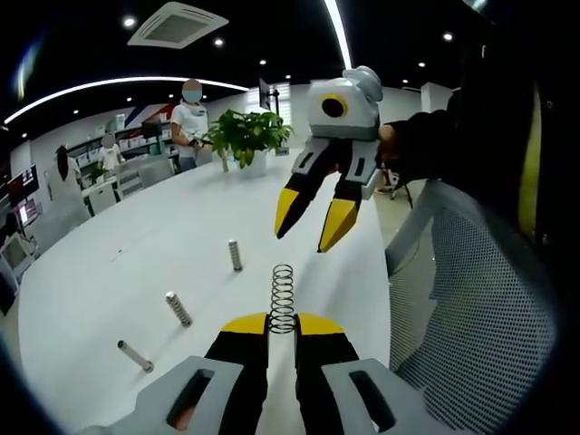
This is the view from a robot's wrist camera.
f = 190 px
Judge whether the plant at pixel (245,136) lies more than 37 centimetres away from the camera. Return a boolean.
true

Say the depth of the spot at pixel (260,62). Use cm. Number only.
335.9

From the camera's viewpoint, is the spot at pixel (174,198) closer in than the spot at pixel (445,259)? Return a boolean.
false

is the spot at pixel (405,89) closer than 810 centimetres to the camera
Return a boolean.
true

